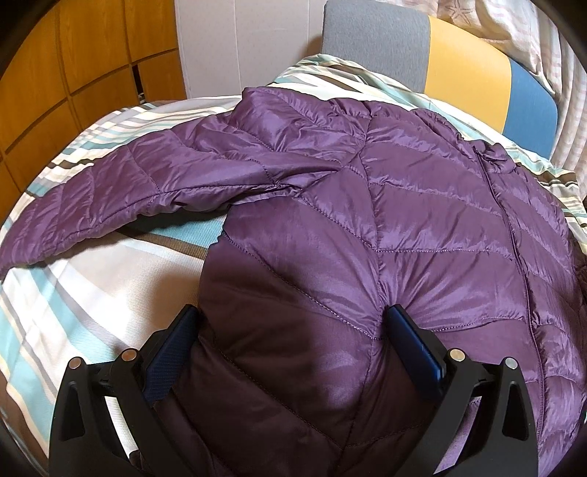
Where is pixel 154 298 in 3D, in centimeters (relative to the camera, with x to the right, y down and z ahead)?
(-8.2, 3.1, 11.3)

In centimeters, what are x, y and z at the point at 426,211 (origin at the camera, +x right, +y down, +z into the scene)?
(9.0, -2.3, 13.5)

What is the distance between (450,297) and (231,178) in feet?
0.45

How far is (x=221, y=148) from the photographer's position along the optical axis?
16.3cm

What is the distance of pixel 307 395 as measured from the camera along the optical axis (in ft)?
0.25

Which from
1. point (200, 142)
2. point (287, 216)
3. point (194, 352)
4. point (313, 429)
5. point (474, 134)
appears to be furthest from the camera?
point (474, 134)

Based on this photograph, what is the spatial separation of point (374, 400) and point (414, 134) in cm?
23.2

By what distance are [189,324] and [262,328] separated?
3.6 centimetres

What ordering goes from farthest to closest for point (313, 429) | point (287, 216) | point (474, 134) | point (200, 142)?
point (474, 134) → point (200, 142) → point (287, 216) → point (313, 429)

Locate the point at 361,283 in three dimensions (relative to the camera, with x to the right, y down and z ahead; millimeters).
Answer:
(31, 17, 100)

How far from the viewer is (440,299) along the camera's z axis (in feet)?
0.32

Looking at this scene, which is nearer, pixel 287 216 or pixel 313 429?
pixel 313 429

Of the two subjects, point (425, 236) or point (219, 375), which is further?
point (425, 236)

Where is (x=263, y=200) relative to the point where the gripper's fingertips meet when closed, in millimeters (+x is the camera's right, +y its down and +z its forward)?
(-17, -61, 0)

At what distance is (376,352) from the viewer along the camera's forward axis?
0.285ft

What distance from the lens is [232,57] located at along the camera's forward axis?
35.60 inches

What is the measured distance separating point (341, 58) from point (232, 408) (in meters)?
0.88

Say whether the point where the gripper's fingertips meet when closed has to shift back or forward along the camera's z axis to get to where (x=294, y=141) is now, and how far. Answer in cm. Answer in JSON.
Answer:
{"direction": "forward", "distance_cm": 3.5}

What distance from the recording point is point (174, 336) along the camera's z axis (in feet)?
0.26

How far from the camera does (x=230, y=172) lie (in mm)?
121

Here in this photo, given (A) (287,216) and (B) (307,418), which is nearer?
(B) (307,418)

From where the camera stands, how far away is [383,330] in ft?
0.31

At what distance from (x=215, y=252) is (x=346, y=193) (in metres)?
0.08

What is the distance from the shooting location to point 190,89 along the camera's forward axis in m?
1.11

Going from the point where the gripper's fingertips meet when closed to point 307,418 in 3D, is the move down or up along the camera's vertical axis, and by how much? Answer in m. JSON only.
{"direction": "down", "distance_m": 0.036}

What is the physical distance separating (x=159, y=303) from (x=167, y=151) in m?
0.12

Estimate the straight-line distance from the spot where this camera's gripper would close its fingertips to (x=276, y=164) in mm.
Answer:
84
